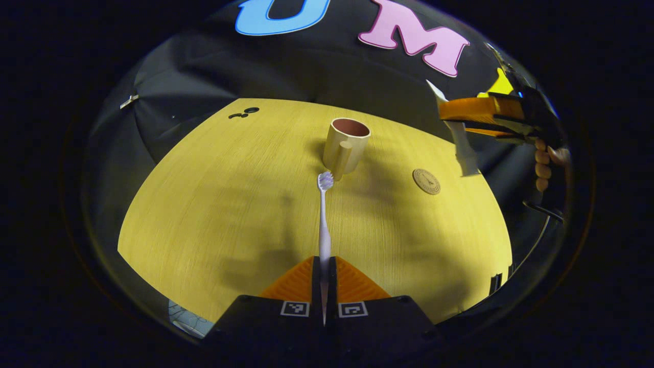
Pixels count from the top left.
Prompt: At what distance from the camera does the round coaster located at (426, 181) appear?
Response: ~35.9 cm

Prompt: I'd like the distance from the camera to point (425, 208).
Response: ~30.2 cm

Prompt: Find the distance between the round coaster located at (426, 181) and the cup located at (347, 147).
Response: ~26.3 cm

